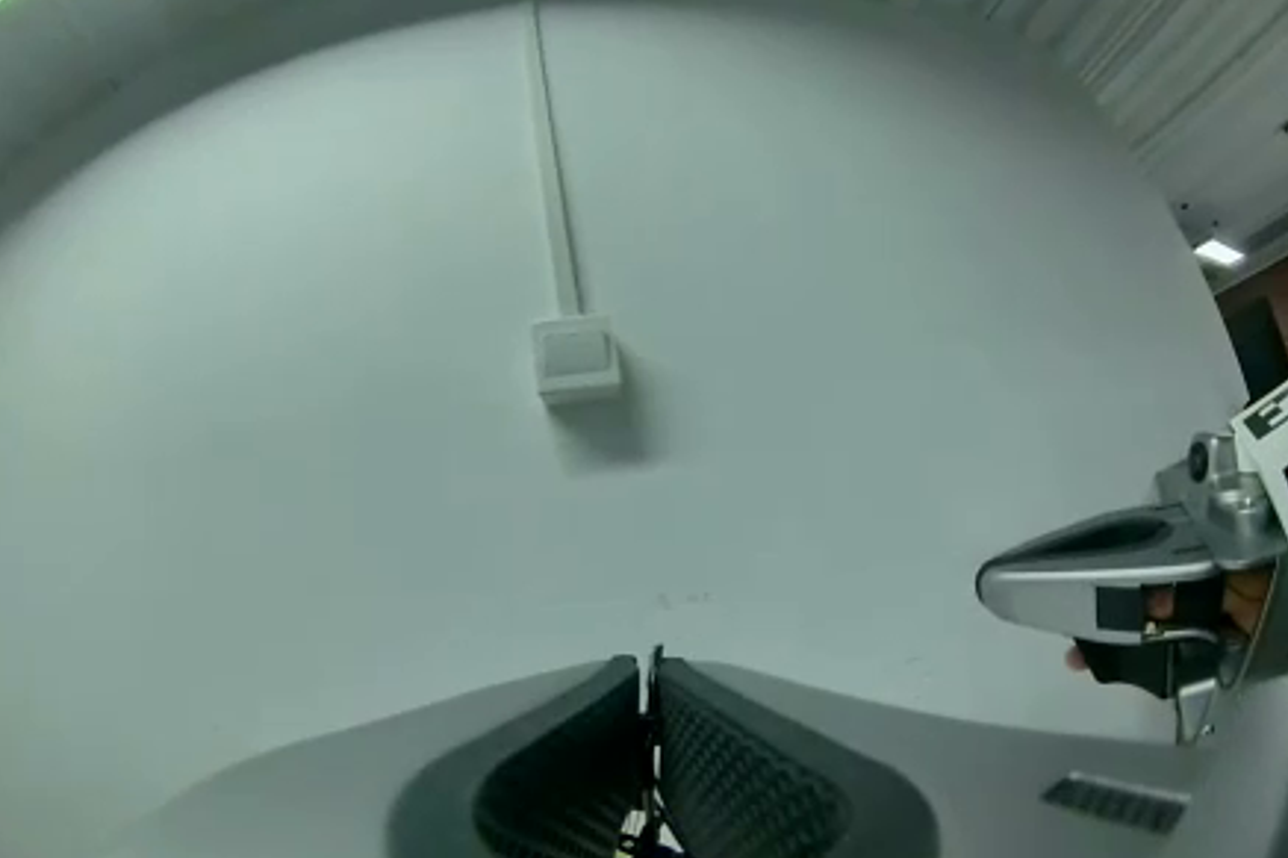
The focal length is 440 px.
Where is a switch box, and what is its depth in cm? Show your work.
Pixel: (576, 361)
Edges: (534, 365), (618, 353)
Size in pixels = sqrt((618 - 534)^2 + (365 - 353)^2) = 85 px
True size ≈ 8.7 cm
Depth = focal length * true size / size in pixels = 440 * 8.7 / 85 = 45.0 cm
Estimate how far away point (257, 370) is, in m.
0.46
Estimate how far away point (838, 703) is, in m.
0.08
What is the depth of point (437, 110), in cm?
56.6
